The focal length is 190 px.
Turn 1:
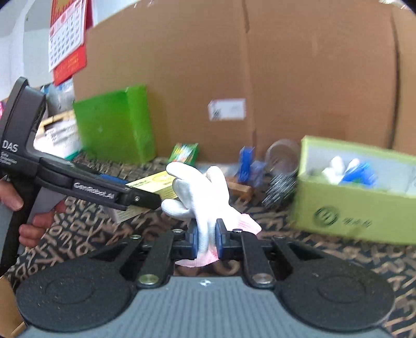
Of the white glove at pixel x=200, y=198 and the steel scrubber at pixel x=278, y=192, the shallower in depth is the white glove.
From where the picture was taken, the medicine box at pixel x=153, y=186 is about 0.234 m away.
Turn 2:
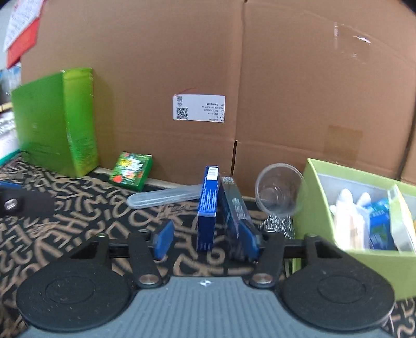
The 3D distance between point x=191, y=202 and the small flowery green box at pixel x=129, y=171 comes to 0.120 m.
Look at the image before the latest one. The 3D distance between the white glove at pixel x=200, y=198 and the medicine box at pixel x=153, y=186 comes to 0.108 m.
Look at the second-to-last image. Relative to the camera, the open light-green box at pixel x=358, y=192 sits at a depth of 0.184 m.
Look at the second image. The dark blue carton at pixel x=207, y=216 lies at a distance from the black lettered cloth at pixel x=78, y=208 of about 0.206 m.
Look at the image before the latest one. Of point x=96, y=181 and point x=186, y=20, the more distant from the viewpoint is point x=186, y=20.
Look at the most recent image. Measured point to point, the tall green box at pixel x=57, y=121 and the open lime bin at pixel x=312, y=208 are 0.421 m apart.
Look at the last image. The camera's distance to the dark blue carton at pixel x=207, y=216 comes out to 0.188 m.
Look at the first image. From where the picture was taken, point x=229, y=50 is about 0.341 m away.
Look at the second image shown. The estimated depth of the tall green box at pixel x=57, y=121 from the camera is 0.271 m.
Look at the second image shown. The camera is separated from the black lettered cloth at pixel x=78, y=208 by 0.249 m.
